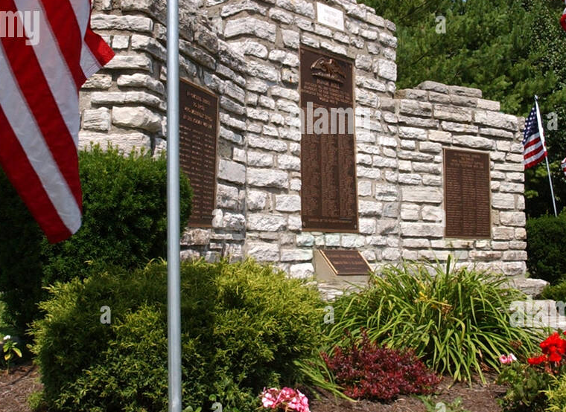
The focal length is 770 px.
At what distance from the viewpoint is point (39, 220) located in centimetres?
426

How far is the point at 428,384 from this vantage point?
5.71m

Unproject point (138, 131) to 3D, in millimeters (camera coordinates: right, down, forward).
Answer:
(-1173, -614, 6311)

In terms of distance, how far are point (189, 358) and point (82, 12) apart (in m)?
2.03

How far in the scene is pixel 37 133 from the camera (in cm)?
424

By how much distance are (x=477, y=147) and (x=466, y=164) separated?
404 mm

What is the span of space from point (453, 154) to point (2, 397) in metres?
8.52

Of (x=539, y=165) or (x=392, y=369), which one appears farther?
(x=539, y=165)

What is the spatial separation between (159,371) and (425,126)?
320 inches

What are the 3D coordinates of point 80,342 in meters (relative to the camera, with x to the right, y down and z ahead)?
(-1.11, 0.75, 4.34)

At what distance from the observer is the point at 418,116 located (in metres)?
11.4

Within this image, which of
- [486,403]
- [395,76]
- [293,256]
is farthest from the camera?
[395,76]

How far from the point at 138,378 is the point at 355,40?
284 inches

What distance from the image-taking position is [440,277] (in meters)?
7.20

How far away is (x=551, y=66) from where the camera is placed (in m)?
23.8

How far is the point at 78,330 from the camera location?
4.38 metres

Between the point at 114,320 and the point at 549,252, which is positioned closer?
the point at 114,320

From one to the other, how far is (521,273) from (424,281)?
20.5 ft

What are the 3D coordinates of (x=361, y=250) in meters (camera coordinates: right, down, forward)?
(1.05, 0.59, 10.23)

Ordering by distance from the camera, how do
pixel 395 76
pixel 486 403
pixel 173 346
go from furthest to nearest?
pixel 395 76, pixel 486 403, pixel 173 346

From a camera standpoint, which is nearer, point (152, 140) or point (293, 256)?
point (152, 140)

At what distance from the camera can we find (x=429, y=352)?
254 inches

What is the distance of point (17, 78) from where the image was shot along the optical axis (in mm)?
4240
